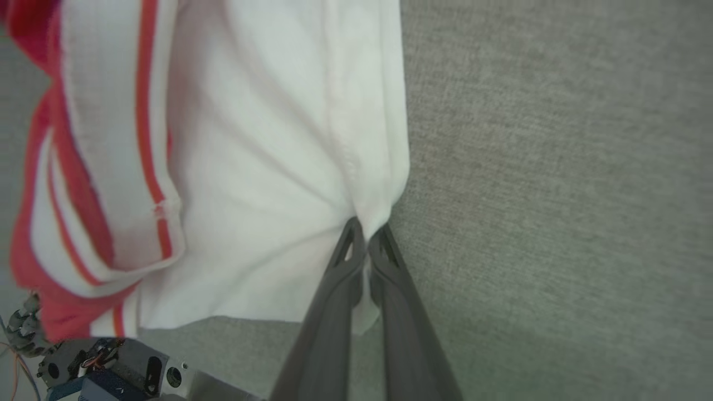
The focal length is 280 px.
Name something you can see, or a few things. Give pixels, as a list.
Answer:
- white sleeve [267, 167]

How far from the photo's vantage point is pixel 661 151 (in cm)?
6.9
